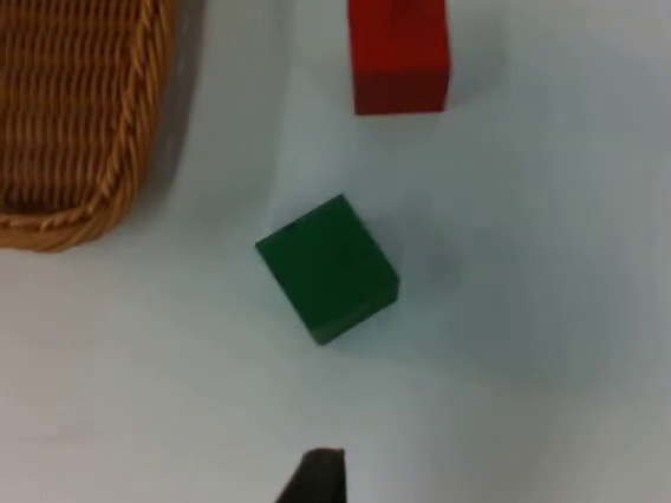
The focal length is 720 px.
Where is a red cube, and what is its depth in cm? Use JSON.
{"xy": [399, 53], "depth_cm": 35.3}
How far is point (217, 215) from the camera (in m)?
0.385
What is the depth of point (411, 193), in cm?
38.9
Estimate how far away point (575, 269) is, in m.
0.380
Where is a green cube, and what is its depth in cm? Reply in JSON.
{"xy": [327, 269], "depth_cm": 33.0}
